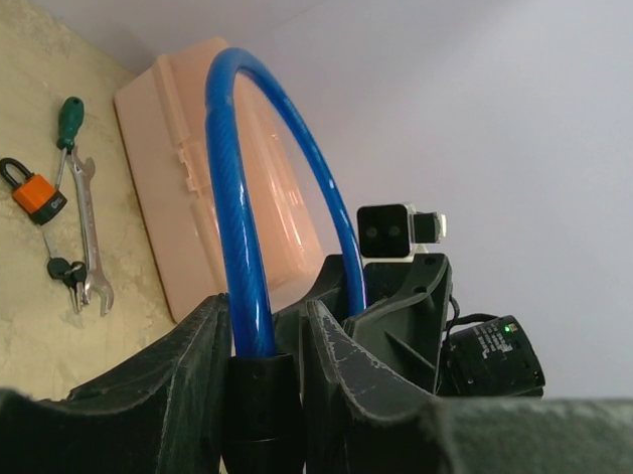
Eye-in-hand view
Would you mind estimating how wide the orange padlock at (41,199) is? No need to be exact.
36 mm

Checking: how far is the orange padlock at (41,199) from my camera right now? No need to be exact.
446 mm

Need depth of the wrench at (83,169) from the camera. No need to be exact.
557 mm

